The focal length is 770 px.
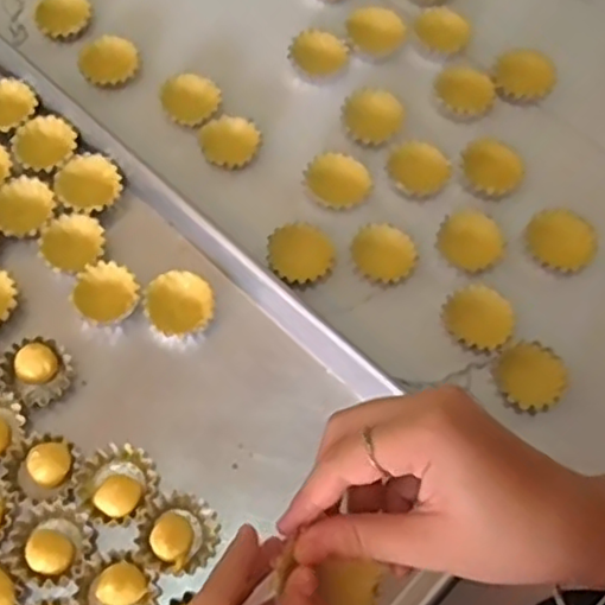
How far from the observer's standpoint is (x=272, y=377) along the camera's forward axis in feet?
1.591

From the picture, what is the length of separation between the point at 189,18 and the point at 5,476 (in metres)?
0.394

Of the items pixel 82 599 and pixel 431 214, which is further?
pixel 431 214

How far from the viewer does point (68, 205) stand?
1.672 ft

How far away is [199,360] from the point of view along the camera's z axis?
49.2 centimetres

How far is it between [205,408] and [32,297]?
0.467ft

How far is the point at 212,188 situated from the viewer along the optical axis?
0.528 meters

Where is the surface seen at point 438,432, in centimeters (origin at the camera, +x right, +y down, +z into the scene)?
(4.9, 4.7, 28.4)

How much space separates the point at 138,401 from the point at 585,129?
0.373m

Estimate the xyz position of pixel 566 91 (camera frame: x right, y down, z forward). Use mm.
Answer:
(191, -154, 583)

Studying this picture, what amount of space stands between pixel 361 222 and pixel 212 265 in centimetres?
10.7

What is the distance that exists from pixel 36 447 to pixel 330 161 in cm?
27.3

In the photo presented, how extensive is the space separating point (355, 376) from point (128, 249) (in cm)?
18.2

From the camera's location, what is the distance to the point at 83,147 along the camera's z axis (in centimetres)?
53.5

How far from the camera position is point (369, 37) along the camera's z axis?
595mm

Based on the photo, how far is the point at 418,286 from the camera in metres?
0.524

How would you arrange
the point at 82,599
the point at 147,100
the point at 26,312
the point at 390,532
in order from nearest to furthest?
the point at 390,532 < the point at 82,599 < the point at 26,312 < the point at 147,100

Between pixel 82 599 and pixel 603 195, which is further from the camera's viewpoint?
pixel 603 195

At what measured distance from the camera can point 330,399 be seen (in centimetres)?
47.5

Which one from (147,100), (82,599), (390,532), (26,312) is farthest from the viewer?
(147,100)

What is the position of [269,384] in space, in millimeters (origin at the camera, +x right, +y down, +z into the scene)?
(-21, 52, 483)

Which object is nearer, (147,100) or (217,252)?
(217,252)

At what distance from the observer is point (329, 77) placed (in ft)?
1.901
